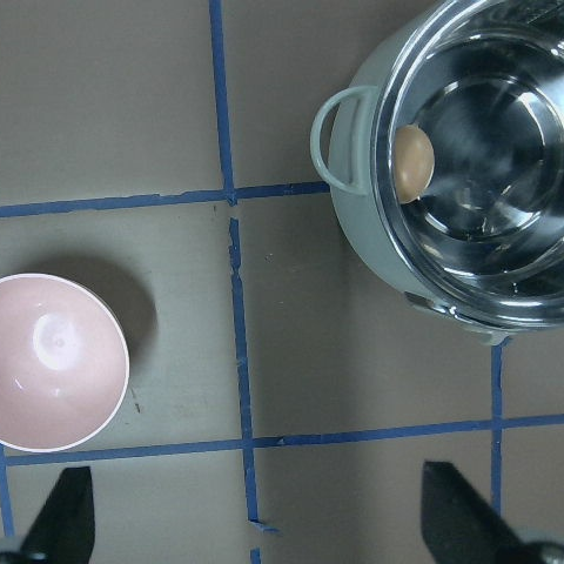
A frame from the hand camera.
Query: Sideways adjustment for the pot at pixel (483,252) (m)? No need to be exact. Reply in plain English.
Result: About 0.21 meters right.
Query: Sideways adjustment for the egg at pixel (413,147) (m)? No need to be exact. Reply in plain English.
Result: About 0.14 meters right.
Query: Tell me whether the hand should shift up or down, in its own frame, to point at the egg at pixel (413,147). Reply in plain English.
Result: Move the gripper up.
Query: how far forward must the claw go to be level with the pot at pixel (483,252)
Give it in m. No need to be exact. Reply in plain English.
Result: Close to 0.30 meters.
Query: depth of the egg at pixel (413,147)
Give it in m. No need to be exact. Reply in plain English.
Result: I'd say 0.41 meters.
